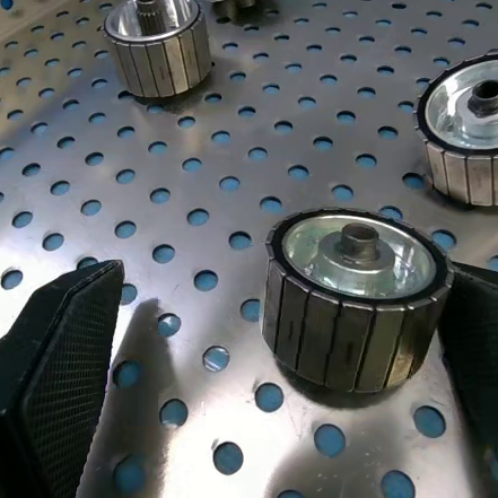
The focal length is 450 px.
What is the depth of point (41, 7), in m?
0.21
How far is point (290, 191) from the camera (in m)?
0.13
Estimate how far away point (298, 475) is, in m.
0.09
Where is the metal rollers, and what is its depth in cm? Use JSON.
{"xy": [355, 296], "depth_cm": 7.8}
